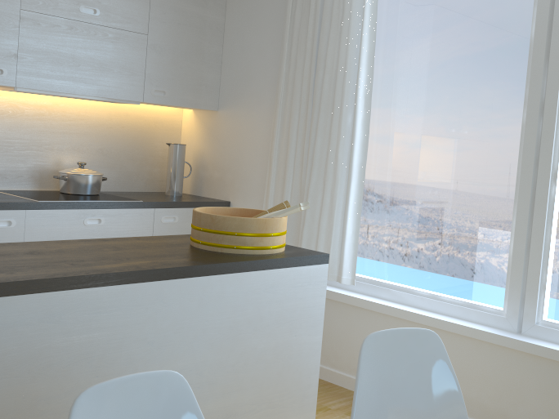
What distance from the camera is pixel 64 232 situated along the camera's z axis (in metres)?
4.08

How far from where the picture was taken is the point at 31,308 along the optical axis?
204cm

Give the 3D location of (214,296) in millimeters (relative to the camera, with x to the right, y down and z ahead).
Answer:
(-219, 294, 2500)

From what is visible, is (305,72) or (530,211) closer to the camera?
(530,211)

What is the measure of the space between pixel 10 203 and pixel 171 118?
5.24 feet

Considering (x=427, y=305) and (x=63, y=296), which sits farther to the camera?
(x=427, y=305)

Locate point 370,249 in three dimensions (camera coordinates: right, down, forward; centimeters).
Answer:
(53, 23, 416)

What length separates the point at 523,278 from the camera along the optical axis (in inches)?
136

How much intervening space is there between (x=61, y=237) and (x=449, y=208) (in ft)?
6.94

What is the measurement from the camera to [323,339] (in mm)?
4307

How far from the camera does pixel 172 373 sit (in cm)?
153

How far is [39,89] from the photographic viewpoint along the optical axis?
4081 millimetres

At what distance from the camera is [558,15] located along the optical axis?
3.30 meters

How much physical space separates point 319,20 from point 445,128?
103cm

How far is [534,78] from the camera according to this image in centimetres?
339

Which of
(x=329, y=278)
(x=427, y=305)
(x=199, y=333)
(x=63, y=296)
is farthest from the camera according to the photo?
(x=329, y=278)

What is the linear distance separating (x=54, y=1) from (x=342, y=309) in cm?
237

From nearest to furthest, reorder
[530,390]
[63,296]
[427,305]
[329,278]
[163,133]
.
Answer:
[63,296] < [530,390] < [427,305] < [329,278] < [163,133]

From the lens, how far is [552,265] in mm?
3381

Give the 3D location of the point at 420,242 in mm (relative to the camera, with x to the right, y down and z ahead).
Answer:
(770, 183, 3915)

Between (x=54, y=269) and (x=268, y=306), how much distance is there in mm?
818

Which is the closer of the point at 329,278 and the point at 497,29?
the point at 497,29

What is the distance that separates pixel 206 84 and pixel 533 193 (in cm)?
237
